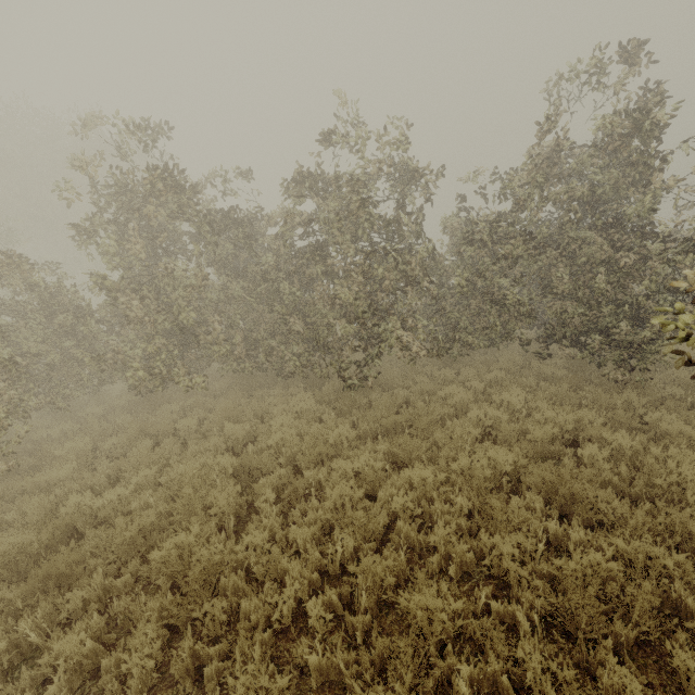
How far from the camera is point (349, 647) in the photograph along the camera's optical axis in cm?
378

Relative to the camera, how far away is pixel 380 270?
830cm

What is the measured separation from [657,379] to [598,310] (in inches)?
94.5

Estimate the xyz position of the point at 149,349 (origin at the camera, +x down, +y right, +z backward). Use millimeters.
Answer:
(39, -4745, -8320)

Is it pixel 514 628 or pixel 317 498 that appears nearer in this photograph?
pixel 514 628

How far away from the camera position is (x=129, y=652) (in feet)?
12.1

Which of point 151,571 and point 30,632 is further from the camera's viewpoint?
point 151,571

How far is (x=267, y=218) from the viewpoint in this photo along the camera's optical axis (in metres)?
9.53

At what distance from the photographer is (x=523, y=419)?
24.1 feet

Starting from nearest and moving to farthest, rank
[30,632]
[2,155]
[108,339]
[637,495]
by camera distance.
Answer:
1. [30,632]
2. [637,495]
3. [108,339]
4. [2,155]

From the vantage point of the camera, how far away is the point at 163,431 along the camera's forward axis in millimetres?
8500

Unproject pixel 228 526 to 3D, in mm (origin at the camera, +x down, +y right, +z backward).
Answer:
(2946, -1961, -5730)

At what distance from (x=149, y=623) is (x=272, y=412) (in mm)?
5468

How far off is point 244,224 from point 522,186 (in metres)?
7.20

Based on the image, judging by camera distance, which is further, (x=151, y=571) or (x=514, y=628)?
(x=151, y=571)

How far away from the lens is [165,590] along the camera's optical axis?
442 cm

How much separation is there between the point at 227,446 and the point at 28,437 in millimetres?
5391

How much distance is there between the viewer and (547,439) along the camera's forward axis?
6.45 m

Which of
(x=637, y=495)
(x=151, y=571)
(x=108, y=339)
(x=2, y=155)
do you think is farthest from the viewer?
(x=2, y=155)

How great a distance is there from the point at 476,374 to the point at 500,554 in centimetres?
551

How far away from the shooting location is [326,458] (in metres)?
6.54

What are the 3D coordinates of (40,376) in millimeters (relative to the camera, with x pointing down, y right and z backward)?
(779, -8304, -9406)

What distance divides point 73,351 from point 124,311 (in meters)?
2.61
